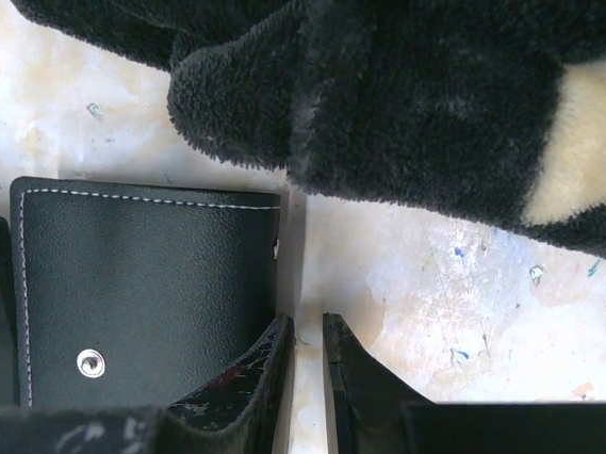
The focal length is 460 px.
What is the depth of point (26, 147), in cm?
14.6
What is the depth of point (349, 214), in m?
0.146
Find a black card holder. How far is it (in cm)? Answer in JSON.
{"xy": [144, 260], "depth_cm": 12.9}
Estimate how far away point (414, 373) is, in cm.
15.5
